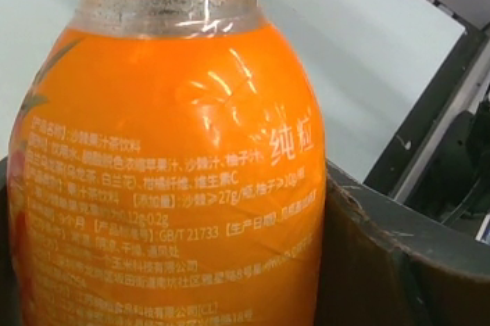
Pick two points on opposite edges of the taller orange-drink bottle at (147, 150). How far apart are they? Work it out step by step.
Real span ≈ 5.9 cm
Opposite edges: (10, 150), (324, 150)
Apparent span = 324 - 10 = 314 px
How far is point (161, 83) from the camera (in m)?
0.09
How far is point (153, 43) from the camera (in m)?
0.09
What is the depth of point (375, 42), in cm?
64.9
